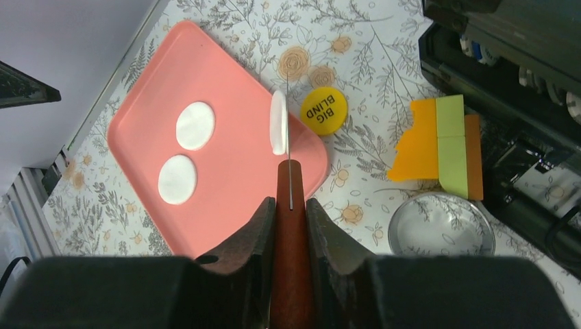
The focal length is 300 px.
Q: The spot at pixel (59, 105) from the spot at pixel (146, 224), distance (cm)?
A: About 31.5 cm
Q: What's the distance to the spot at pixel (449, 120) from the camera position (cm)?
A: About 22.5 cm
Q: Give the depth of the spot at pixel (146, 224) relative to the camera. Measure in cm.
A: About 40.0 cm
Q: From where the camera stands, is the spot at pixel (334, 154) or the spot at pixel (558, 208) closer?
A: The spot at pixel (558, 208)
